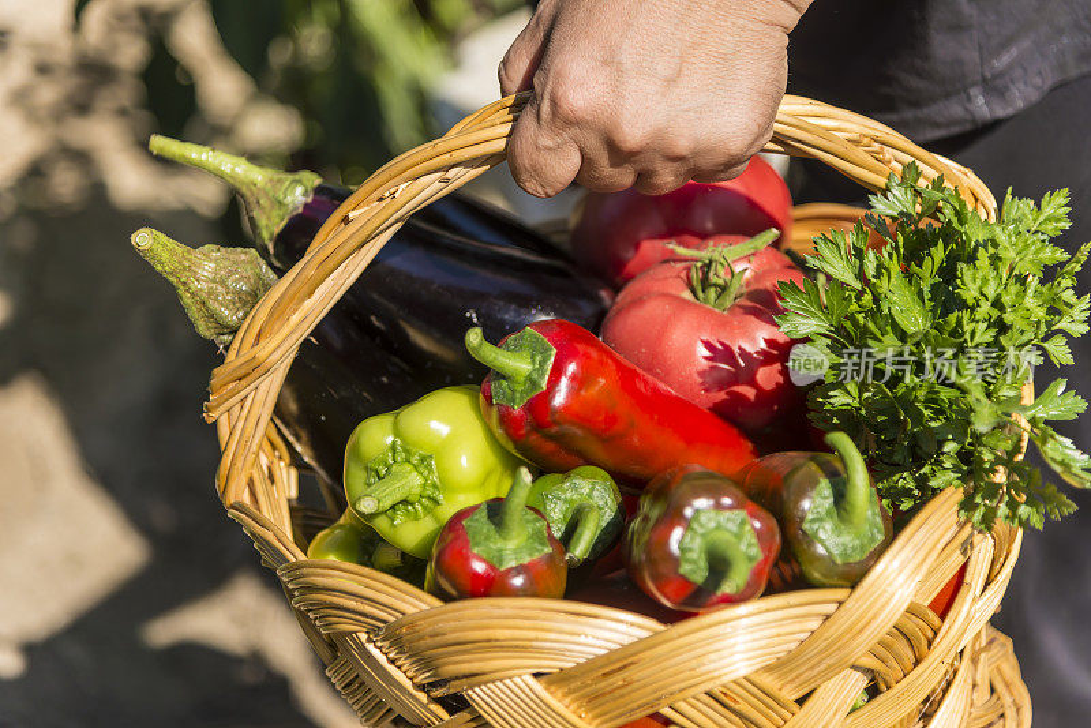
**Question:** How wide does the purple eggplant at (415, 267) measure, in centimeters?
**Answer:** 8.5

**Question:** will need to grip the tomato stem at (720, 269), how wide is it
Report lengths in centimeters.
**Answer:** 2.9

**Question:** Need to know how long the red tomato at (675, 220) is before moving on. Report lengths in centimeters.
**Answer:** 9.1

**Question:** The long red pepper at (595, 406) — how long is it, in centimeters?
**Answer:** 10.6

